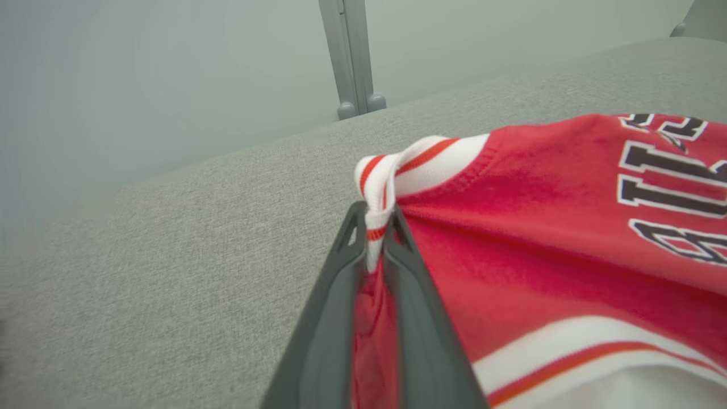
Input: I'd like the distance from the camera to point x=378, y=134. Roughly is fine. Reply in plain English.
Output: The camera's distance to point x=378, y=134 comes out to 267 mm.
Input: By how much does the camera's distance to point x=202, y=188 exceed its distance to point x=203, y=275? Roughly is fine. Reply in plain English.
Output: The camera's distance to point x=202, y=188 is greater than its distance to point x=203, y=275 by 66 mm.
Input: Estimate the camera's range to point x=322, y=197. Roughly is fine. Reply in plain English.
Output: The scene depth at point x=322, y=197 is 211 mm.
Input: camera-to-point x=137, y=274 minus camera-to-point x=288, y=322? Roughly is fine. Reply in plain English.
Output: The front-to-back separation from point x=288, y=322 back to point x=137, y=274 is 35 mm.
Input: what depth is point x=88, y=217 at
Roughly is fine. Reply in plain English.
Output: Judging by eye, point x=88, y=217 is 243 mm from the camera.
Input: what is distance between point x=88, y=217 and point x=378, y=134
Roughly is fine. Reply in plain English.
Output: Taking depth into account, point x=88, y=217 and point x=378, y=134 are 279 mm apart.
